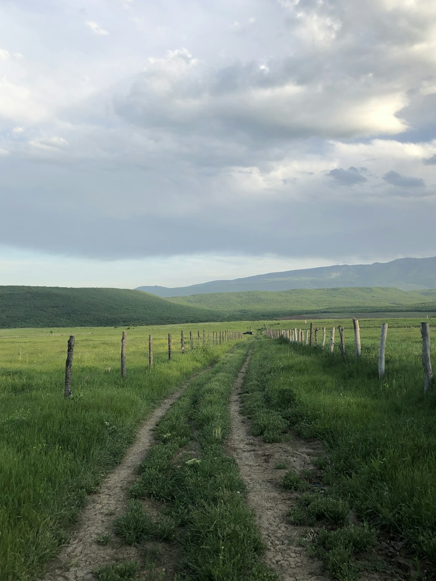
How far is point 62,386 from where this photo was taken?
14971mm

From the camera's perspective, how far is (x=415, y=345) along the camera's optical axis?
2645cm

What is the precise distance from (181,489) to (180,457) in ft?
5.51

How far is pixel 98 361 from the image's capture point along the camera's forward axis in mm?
26274

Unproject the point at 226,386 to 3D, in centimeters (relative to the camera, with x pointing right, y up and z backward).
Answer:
(42, -456, -1669)

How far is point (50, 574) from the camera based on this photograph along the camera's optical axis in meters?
4.73

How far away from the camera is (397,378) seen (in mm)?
12461

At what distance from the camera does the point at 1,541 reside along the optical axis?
4.90m

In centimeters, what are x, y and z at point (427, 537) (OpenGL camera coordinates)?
(288, -341, -490)

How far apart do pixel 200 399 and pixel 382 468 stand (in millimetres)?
8467

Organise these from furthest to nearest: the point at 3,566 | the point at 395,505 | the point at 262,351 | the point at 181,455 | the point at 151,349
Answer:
the point at 262,351
the point at 151,349
the point at 181,455
the point at 395,505
the point at 3,566

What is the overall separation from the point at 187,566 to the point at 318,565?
1.77 metres

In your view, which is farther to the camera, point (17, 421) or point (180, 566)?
point (17, 421)

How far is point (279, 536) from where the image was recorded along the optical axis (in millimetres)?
5416

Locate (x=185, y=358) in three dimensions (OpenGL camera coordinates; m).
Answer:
(-2.19, -4.68, -24.09)

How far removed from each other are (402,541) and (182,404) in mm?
9013

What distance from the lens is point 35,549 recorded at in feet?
16.3

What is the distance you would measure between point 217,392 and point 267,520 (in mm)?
9123

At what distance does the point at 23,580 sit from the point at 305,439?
7.17 metres

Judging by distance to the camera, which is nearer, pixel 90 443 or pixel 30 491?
pixel 30 491

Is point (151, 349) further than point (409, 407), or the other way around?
point (151, 349)

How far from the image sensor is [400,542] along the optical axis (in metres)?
5.16

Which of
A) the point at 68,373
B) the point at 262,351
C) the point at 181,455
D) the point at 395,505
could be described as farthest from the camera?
the point at 262,351
